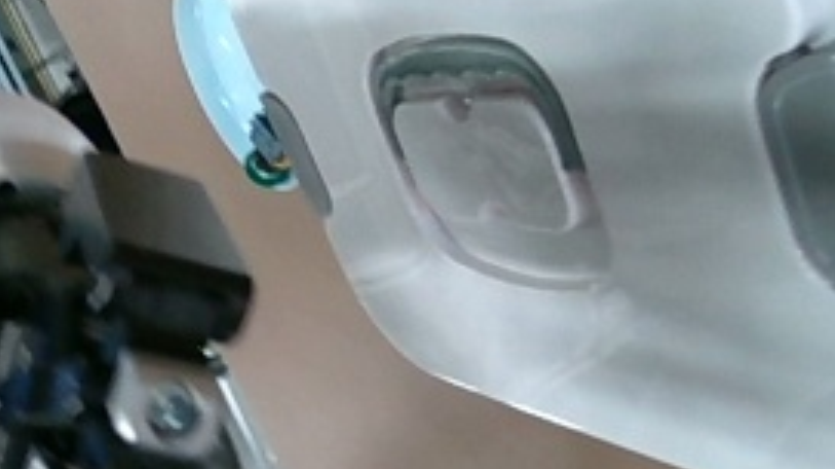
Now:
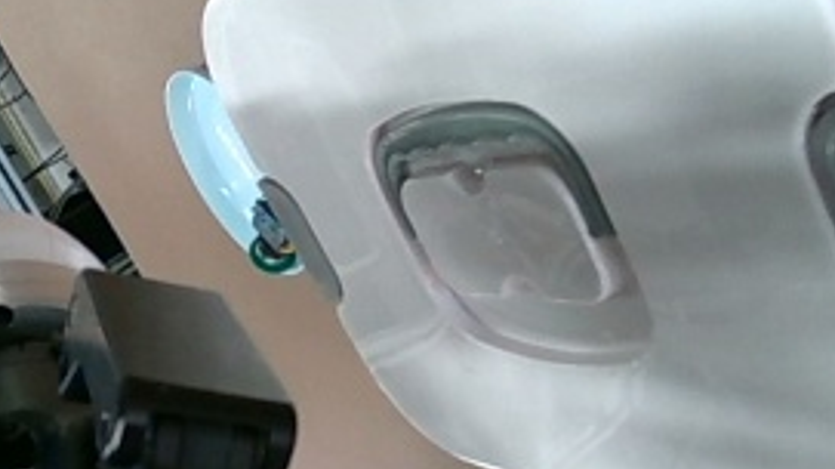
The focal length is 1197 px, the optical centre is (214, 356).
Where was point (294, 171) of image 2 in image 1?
[294, 87]
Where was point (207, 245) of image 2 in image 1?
[203, 154]
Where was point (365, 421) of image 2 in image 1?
[343, 338]
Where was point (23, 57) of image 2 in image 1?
out of view
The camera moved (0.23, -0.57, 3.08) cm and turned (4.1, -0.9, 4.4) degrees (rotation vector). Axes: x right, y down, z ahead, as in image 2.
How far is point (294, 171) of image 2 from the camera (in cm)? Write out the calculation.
In image 1: (294, 87)
Lens distortion: small
Corrected for the turn = (294, 87) rotated by (-4.1, 0.9, -4.4) degrees = (294, 169)
Parallax in y = 169 - 171 = -2 px, too small to triangulate
Depth ≈ 50.2 cm
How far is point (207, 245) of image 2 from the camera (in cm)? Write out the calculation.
In image 1: (203, 154)
Lens distortion: small
Corrected for the turn = (203, 154) rotated by (-4.1, 0.9, -4.4) degrees = (210, 242)
Parallax in x = 210 - 207 = 3 px, too small to triangulate
Depth ≈ 117.9 cm
